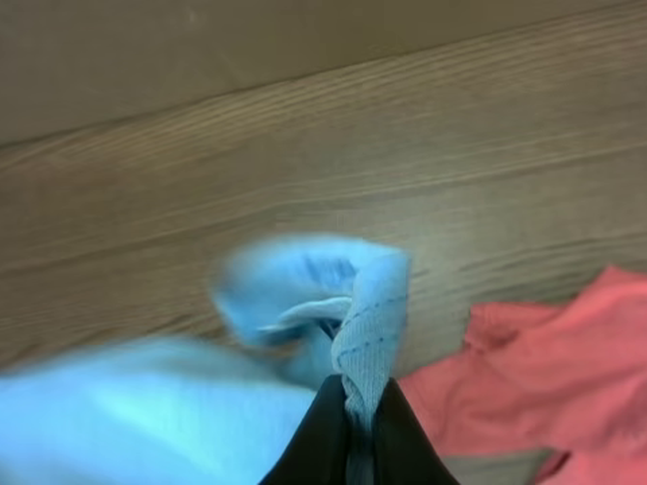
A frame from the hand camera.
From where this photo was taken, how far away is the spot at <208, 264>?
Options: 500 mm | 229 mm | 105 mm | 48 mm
500 mm
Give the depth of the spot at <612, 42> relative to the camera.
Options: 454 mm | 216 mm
454 mm
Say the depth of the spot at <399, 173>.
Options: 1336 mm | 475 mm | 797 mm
475 mm
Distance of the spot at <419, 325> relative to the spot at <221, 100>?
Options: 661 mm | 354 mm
354 mm
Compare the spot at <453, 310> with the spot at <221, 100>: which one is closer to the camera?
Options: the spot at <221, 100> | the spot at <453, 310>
the spot at <453, 310>
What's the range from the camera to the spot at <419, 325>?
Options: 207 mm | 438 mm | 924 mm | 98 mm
438 mm
